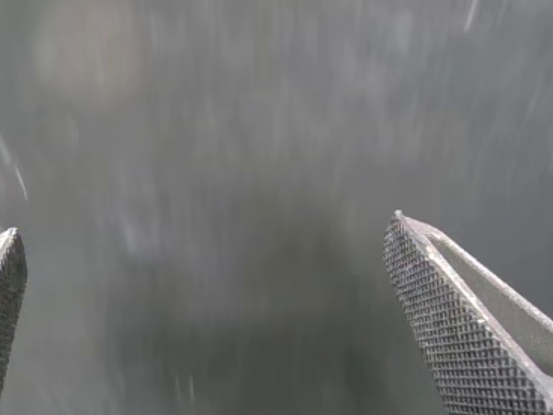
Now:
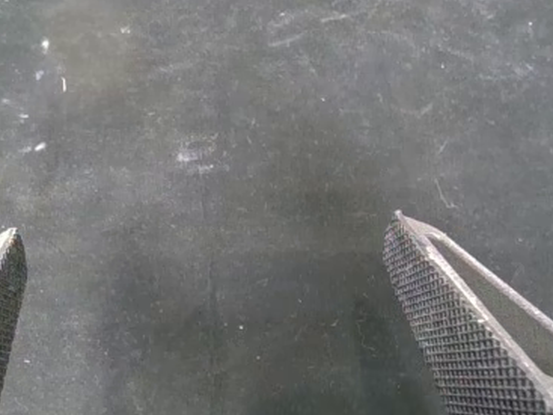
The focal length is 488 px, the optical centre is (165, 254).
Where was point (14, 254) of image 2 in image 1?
on the gripper
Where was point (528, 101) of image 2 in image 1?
[417, 164]
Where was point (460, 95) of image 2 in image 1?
[361, 163]
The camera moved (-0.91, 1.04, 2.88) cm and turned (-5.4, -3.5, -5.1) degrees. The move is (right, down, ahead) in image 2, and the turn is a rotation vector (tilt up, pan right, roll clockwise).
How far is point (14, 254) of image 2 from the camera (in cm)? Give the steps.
In image 1: it moves with the camera, so can't triangulate
Depth by eye ≈ 11.7 cm
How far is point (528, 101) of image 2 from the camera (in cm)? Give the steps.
In image 1: (417, 164)
Lens distortion: small
With the camera's turn undone = (417, 164) rotated by (5.4, 3.5, 5.1) degrees = (471, 137)
Disparity in x = 471 − 528 = -57 px
Pixels from centre = 471 − 165 = 306 px
Depth = (focal length × move right − pixels from centre × move ahead) ÷ disparity = (488 × (-0.91) − 306 × 2.88) ÷ (-57) = (-444.08 − 881.28) ÷ (-57) = -1325.36 ÷ (-57) = 23.3 cm
